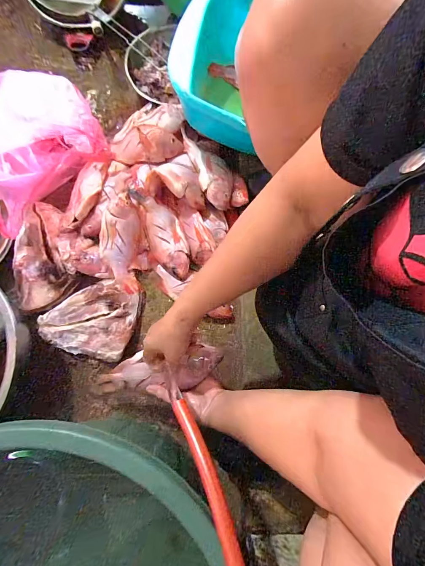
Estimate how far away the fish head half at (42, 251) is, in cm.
60.6
